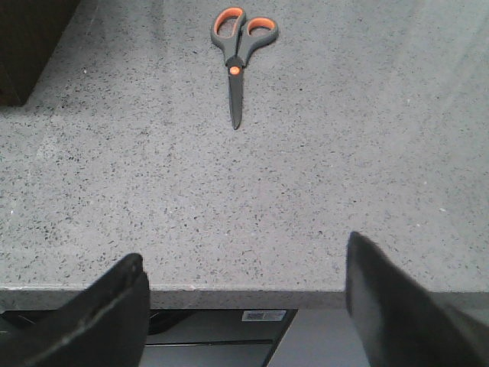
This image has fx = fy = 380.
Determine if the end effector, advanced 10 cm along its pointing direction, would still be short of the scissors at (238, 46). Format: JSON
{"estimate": true}

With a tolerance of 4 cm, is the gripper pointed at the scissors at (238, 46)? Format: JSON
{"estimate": false}

